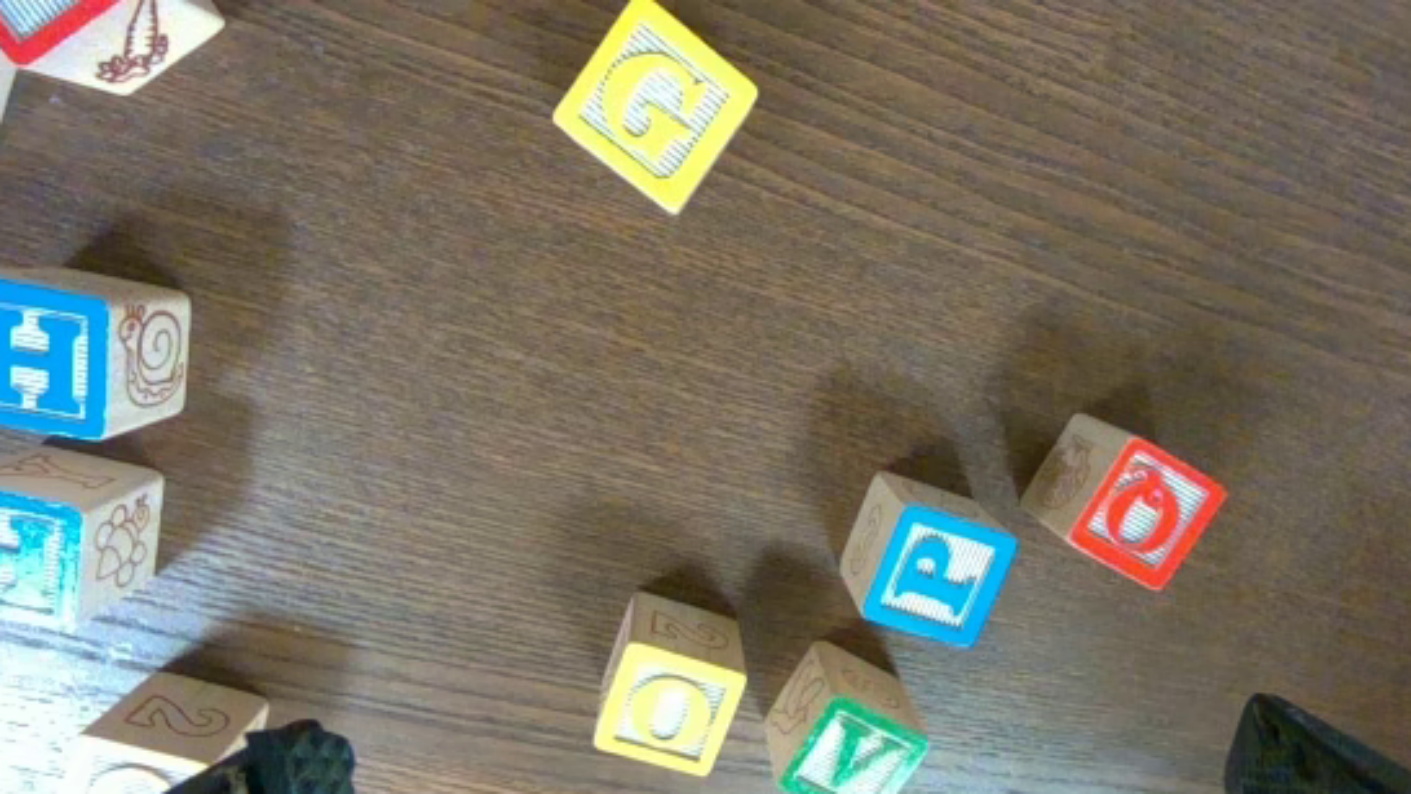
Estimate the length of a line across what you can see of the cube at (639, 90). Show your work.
True size ≈ 3.0 cm
Opposite edges: (595, 57), (719, 150)
Size in the image = √((719 - 595)² + (150 - 57)²) = 155 px
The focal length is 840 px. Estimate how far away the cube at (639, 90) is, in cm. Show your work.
Distance from the camera = focal length × true size / size in the image = 840 × 3.0 / 155 = 16.3 cm
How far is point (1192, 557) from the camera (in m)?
0.240
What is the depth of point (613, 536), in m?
0.223
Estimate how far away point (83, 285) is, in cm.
17.9
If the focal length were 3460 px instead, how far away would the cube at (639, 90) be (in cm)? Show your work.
Distance from the camera = focal length × true size / size in the image = 3460 × 3.0 / 155 = 67.0 cm
